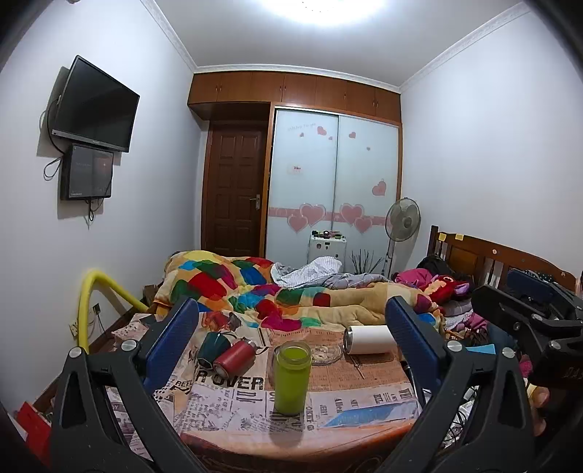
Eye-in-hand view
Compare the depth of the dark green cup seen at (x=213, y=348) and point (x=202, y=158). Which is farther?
Point (x=202, y=158).
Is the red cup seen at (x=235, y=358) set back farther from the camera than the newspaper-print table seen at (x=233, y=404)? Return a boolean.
True
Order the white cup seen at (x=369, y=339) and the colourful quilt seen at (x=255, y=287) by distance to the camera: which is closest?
The white cup.
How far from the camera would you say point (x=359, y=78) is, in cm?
210 cm.
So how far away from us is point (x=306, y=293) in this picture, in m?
1.07 m.
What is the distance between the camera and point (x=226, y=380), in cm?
44 cm.
